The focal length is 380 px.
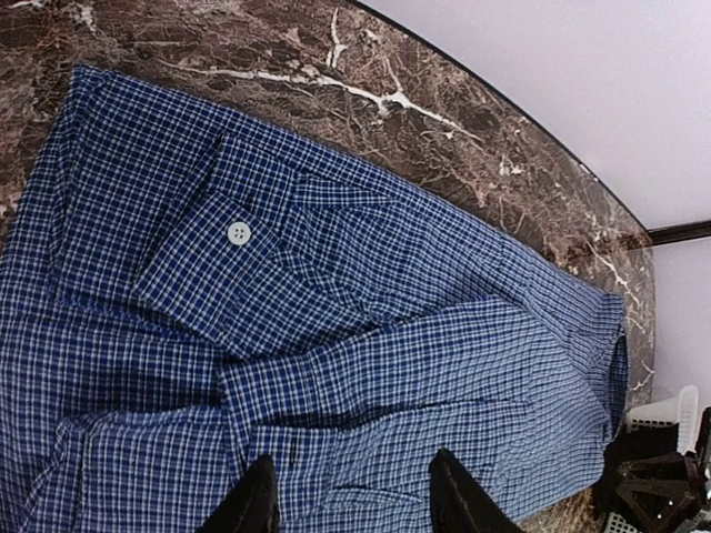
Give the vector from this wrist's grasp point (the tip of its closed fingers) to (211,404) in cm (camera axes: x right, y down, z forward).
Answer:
(-7.5, 2.0, 9.7)

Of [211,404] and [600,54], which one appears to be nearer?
[211,404]

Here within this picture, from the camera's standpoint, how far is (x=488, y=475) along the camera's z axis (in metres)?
0.261

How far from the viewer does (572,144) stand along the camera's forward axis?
485mm

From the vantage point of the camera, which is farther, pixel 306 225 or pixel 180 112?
pixel 306 225

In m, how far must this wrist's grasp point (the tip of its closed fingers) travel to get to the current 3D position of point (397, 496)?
0.181

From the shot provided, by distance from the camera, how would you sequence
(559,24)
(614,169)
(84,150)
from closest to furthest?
(84,150)
(559,24)
(614,169)

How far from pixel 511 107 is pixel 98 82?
0.453m

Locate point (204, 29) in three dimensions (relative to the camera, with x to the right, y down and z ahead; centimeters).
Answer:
(-9.8, -16.6, 21.7)

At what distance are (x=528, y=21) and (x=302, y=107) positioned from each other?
0.862 ft

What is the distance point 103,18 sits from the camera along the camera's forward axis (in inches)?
7.10

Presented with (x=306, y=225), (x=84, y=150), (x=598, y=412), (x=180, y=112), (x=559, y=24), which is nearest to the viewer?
(x=84, y=150)

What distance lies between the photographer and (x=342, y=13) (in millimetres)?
281

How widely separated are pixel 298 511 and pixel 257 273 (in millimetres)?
145

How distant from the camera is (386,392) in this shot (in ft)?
0.773

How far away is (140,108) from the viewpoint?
178 millimetres

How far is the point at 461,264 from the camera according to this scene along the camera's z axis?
0.287 meters

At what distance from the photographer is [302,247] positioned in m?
0.226

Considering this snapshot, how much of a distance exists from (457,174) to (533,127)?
7.45 inches

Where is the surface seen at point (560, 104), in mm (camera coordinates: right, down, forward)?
(280, -212, 412)

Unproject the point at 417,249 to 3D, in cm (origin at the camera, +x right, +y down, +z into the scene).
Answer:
(5.0, -1.3, 26.4)

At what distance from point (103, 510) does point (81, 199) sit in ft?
0.542

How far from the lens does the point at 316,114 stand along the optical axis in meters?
0.255

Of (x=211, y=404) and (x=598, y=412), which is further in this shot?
(x=598, y=412)

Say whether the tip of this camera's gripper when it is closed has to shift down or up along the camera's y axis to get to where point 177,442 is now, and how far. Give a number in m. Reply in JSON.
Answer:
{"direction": "down", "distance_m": 0.038}

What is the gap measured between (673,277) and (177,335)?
96.5 centimetres

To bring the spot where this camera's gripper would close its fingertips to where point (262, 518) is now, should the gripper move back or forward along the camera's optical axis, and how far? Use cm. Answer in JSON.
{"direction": "back", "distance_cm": 2.4}
